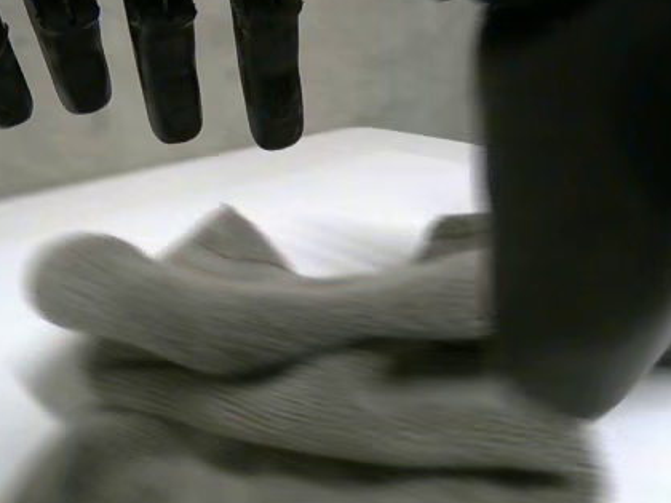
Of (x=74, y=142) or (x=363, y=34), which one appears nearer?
(x=74, y=142)

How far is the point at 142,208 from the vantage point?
2.108 feet

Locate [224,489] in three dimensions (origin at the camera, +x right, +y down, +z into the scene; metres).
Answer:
(-0.045, 0.097, 0.246)

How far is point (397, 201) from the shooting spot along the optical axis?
64.1cm

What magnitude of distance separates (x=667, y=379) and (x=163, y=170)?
0.638m

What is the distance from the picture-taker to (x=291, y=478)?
0.827 feet

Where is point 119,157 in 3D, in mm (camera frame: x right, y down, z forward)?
(-275, -120, 780)

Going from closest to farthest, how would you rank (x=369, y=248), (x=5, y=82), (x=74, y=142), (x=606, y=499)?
(x=5, y=82)
(x=606, y=499)
(x=369, y=248)
(x=74, y=142)

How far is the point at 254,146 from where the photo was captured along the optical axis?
3.013ft

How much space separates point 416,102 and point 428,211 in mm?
560

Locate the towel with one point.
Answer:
(288, 380)

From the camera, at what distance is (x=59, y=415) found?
29.5cm

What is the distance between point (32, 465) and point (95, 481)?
35mm

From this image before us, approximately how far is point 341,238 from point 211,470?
0.304 m

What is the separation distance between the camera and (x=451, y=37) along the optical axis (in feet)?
3.719

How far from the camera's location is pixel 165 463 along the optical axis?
259mm

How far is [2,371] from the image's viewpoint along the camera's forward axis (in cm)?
33.4

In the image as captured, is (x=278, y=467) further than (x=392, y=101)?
No
